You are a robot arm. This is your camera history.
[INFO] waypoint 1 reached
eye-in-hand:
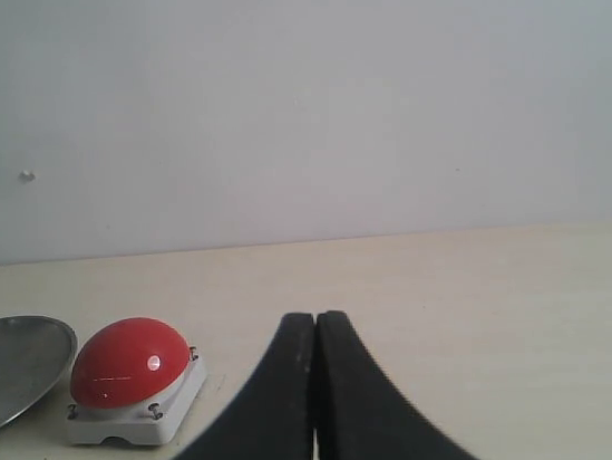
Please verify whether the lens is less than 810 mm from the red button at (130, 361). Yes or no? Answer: yes
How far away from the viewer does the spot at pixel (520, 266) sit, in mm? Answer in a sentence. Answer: In this image, the depth of the spot at pixel (520, 266) is roughly 594 mm.
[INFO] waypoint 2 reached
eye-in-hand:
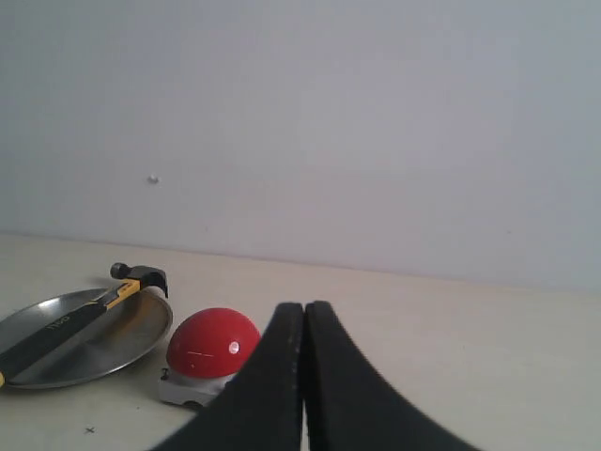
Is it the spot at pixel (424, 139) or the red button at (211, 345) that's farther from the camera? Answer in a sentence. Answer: Comparing how far the spot at pixel (424, 139) and the red button at (211, 345) are from the camera, the farther is the spot at pixel (424, 139).
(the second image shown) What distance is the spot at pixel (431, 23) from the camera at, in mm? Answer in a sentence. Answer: The picture puts the spot at pixel (431, 23) at a depth of 579 mm.
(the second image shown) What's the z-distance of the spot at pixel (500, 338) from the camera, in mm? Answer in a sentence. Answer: The camera is separated from the spot at pixel (500, 338) by 533 mm.
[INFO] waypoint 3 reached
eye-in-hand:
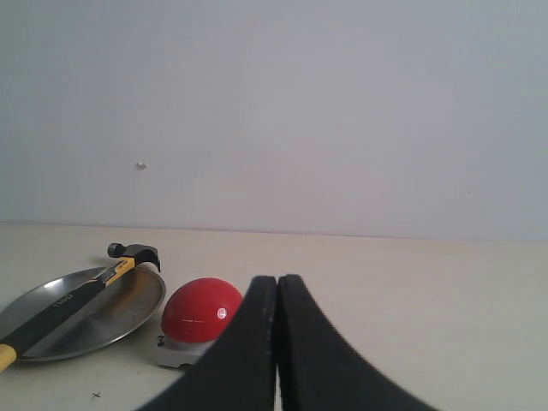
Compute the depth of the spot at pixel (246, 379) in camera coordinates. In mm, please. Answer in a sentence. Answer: Looking through the camera, the spot at pixel (246, 379) is about 69 mm away.
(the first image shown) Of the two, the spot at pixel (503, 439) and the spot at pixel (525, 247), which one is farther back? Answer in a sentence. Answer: Of the spot at pixel (503, 439) and the spot at pixel (525, 247), the more distant from the viewpoint is the spot at pixel (525, 247).
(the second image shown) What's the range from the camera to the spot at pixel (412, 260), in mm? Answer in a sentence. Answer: The spot at pixel (412, 260) is at a depth of 689 mm.
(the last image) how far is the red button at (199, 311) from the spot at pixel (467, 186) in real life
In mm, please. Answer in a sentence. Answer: The straight-line distance between the spot at pixel (467, 186) and the red button at (199, 311) is 435 mm.
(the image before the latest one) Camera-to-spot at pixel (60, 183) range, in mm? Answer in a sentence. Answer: The distance between the camera and the spot at pixel (60, 183) comes out to 813 mm.
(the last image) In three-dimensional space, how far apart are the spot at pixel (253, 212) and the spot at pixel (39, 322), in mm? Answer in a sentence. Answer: The estimated distance from the spot at pixel (39, 322) to the spot at pixel (253, 212) is 367 mm.
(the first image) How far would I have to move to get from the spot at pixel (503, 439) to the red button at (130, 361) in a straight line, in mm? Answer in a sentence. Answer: From the spot at pixel (503, 439) to the red button at (130, 361) it is 269 mm.
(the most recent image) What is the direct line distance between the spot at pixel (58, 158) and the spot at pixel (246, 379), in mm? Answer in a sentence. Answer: Taking depth into account, the spot at pixel (58, 158) and the spot at pixel (246, 379) are 841 mm apart.
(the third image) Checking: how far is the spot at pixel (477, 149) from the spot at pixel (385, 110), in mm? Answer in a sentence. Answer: The vector from the spot at pixel (477, 149) to the spot at pixel (385, 110) has a length of 140 mm.
